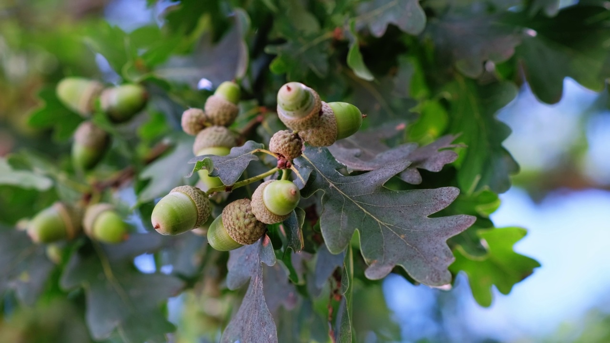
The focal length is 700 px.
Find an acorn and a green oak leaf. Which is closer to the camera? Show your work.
Acorn: at (213, 147), depth ~ 28.6 cm
Green oak leaf: at (385, 219), depth ~ 25.3 cm
Comparison: 25.3 < 28.6
Closer to the camera: green oak leaf
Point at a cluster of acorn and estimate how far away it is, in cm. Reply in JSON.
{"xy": [268, 192], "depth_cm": 23.7}
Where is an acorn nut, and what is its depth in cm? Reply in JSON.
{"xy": [333, 124], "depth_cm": 24.5}
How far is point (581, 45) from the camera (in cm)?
34.8
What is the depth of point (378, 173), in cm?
25.5
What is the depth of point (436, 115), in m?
0.395
